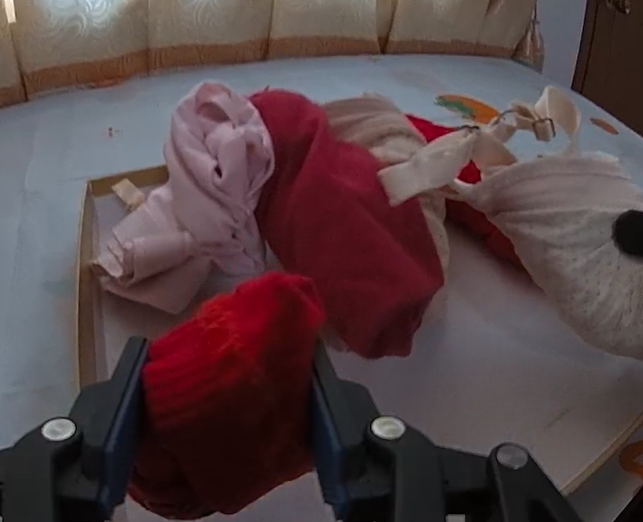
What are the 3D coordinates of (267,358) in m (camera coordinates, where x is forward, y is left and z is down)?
(0.093, 0.012, 0.022)

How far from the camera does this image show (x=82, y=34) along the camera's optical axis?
375mm

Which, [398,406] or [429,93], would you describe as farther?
[429,93]

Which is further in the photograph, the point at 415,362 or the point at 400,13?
the point at 400,13

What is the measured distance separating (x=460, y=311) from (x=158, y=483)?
0.178 metres

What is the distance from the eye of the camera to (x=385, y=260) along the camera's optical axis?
0.152m

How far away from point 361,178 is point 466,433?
0.118m

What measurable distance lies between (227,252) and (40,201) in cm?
16.9

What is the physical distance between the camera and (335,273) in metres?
0.156

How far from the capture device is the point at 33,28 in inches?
13.33

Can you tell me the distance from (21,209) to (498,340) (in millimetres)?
315

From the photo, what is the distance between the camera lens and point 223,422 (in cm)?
8.7

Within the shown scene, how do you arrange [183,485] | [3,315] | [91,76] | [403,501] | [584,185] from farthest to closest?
[91,76] → [3,315] → [584,185] → [183,485] → [403,501]

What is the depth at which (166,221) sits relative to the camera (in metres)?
0.192

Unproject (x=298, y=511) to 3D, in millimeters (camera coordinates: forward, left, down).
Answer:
(138, 4, 92)

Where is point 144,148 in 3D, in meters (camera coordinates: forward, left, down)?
(0.320, 0.143, -0.093)

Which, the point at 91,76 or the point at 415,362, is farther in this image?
the point at 91,76

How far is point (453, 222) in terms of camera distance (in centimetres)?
27.7

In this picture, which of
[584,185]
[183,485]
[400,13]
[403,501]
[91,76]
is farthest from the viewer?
[400,13]

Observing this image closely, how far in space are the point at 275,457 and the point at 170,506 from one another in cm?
3.0

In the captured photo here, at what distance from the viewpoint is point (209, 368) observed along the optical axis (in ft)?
0.296

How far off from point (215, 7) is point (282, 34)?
0.098m

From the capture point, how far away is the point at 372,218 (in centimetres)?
16.0
